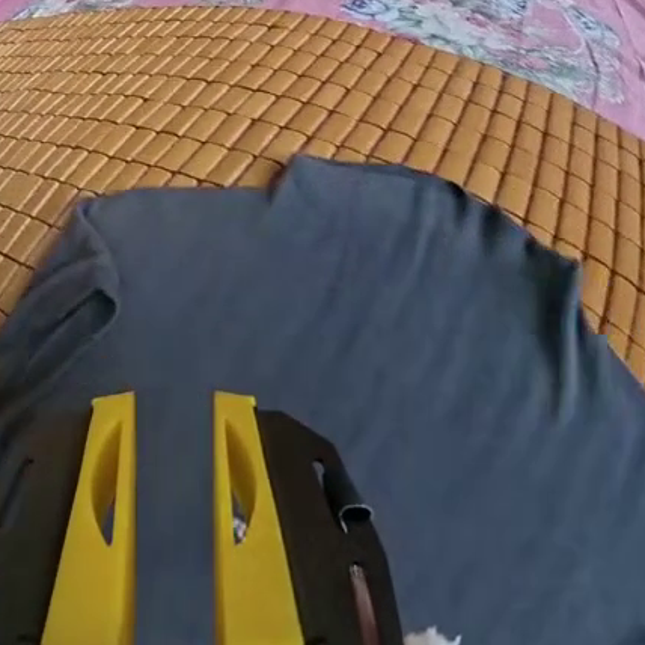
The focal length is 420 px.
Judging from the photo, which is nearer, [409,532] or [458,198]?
[409,532]

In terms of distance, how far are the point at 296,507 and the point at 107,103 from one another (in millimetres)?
496

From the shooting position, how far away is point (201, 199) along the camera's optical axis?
33.7cm

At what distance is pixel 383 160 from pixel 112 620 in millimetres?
375

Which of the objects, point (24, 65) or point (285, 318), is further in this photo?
point (24, 65)

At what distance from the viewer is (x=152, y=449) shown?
0.24 metres

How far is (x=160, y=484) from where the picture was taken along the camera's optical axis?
0.772 ft

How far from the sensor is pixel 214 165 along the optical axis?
36.0cm

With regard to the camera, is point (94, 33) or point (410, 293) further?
point (94, 33)

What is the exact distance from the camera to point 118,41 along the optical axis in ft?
1.59

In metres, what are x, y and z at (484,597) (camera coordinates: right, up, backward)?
(0.109, -0.153, -0.217)

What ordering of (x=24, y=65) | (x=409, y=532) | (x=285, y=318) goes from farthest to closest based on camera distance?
(x=24, y=65) > (x=285, y=318) > (x=409, y=532)

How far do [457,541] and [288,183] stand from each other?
10.85 inches

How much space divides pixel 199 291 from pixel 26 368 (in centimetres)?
14.7

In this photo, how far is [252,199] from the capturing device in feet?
1.10

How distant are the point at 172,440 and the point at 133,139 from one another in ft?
1.01

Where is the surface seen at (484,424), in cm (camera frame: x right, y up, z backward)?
(10.6, -5.9, -26.3)

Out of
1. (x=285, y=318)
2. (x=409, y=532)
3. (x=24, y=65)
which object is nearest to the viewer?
(x=409, y=532)

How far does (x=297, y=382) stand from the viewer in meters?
0.27

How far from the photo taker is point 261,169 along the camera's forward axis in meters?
0.35

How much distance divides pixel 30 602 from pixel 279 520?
0.158 ft

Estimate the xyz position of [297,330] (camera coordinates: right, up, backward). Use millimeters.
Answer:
(-16, -5, -285)

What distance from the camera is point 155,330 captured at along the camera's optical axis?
0.28m
